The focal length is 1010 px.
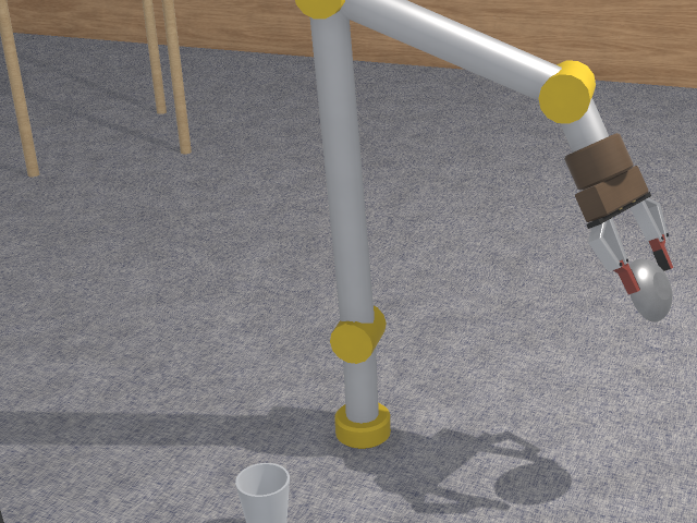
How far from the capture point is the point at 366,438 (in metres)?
1.418

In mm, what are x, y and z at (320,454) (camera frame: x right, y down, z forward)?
(-39, 271, 1422)

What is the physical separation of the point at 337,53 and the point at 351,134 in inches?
4.05

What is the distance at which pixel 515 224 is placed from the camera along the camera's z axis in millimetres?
2109

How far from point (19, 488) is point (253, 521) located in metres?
0.360

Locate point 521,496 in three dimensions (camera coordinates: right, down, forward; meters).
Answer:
(0.226, 0.307, 1.320)

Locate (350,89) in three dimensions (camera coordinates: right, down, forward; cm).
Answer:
(0.2, -20.9, 123.2)

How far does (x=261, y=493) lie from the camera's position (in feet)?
4.228

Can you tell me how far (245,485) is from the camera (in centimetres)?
127.1

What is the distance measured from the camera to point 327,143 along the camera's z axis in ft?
4.133

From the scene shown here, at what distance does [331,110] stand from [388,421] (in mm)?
462

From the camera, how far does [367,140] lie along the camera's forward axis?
264.5cm

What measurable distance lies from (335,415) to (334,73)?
0.504 m

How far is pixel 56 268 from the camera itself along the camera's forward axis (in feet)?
6.621

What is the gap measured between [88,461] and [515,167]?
1344 millimetres

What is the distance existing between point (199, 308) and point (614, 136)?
35.33 inches

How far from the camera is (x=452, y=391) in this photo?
1.551m

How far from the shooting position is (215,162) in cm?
253.7
